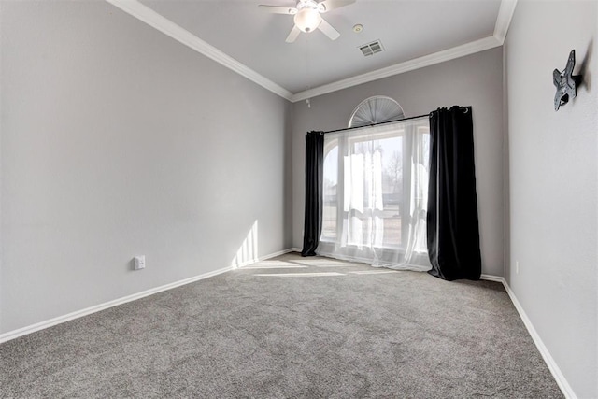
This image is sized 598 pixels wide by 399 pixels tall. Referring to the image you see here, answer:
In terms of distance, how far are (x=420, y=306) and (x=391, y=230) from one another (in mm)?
1517

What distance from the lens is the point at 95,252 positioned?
235 cm

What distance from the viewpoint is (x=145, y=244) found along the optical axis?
2721 mm

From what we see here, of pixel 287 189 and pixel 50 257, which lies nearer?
pixel 50 257

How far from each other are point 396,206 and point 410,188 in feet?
1.04

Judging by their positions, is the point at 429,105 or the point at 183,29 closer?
the point at 183,29

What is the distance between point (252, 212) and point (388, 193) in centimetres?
203

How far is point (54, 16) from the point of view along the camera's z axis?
6.94 feet

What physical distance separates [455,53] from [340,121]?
1.72 meters

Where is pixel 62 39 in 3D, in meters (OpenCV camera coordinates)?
(-1.93, -1.30, 2.16)

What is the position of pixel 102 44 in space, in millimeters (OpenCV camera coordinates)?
(-1778, -1402, 2400)

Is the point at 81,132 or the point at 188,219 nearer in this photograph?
the point at 81,132

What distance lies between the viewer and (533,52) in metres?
1.99

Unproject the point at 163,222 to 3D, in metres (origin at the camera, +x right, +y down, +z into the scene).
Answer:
(-1.47, 0.25, 2.89)

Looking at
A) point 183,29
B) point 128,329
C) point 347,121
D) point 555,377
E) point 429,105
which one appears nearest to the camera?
point 555,377

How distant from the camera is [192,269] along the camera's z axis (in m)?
3.18

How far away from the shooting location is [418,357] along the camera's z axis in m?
1.65

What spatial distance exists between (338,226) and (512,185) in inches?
91.6

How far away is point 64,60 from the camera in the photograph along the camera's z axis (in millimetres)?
2176

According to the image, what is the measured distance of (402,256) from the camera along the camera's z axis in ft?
12.2

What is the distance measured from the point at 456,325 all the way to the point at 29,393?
2685 millimetres

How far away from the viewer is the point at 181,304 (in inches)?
98.3

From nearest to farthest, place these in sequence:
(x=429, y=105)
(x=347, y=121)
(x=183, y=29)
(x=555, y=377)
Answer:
(x=555, y=377) → (x=183, y=29) → (x=429, y=105) → (x=347, y=121)
